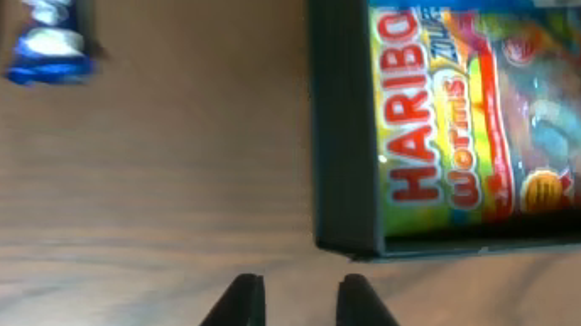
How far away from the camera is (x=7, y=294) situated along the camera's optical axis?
0.254 m

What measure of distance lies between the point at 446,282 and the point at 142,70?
0.193 m

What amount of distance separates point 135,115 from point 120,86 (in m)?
0.016

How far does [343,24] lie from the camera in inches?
9.13

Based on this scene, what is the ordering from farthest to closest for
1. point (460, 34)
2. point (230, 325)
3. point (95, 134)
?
point (460, 34)
point (95, 134)
point (230, 325)

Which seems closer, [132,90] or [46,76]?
[46,76]

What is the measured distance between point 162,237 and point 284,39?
0.118m

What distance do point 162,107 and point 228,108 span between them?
0.033m

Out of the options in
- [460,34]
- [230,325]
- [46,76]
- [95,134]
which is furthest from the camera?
[460,34]

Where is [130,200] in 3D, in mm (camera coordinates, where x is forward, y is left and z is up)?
(267, 77, -17)

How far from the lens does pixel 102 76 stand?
26.8 centimetres

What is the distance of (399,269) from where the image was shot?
29.3 cm

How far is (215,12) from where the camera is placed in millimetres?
282

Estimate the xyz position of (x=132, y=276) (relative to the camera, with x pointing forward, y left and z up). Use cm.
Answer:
(26.5, 7.4, -5.3)

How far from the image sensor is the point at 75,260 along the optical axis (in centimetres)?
26.0

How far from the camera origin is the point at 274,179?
282 millimetres

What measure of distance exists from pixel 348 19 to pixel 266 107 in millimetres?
75

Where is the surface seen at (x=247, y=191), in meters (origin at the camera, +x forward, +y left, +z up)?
(0.279, 0.022, -0.014)

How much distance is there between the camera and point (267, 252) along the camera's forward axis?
0.279 metres

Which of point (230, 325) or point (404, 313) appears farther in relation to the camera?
point (404, 313)

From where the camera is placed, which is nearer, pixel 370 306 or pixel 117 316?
pixel 370 306

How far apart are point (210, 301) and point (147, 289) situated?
3.0cm

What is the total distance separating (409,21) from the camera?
282mm
